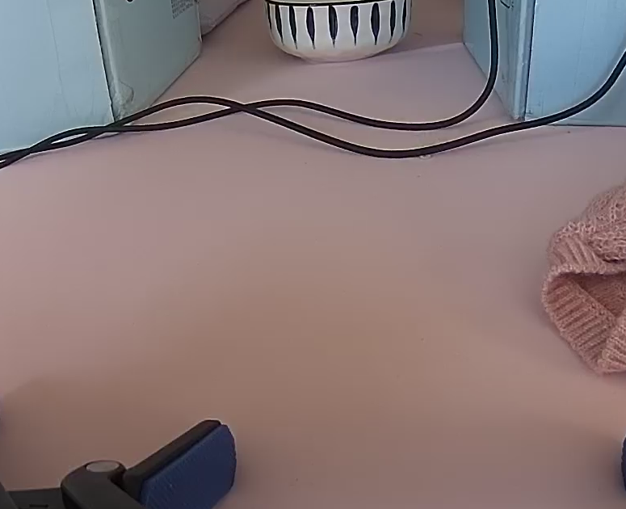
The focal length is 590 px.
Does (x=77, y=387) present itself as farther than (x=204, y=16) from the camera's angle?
No

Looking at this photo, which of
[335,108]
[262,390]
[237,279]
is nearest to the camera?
[262,390]

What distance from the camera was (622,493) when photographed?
128mm

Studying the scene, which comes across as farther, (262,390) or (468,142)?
(468,142)

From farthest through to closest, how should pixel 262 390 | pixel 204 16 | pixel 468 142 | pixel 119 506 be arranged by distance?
pixel 204 16, pixel 468 142, pixel 262 390, pixel 119 506

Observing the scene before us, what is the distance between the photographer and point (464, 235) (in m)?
0.23

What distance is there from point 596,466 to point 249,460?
91mm

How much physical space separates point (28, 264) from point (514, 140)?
24.2 cm

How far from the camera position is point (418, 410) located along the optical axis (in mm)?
161

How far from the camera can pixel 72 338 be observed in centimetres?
20.2

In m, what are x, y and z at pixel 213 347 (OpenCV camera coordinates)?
(-0.032, 0.029, 0.192)

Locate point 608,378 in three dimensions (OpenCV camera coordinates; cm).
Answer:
(8.6, 3.6, 16.0)

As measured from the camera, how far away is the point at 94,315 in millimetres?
212

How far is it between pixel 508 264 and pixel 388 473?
9.9 centimetres

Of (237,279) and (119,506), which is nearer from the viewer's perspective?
(119,506)

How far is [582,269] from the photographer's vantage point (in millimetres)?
174

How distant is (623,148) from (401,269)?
0.16 meters

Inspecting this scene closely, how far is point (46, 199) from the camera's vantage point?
0.30 meters

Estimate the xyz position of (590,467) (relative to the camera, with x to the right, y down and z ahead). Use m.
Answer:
(0.070, 0.055, 0.136)

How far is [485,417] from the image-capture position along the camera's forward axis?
155 mm

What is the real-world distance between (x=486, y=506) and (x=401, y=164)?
0.18 metres

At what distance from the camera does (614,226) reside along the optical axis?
7.12 inches

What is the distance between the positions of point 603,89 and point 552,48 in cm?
3.4
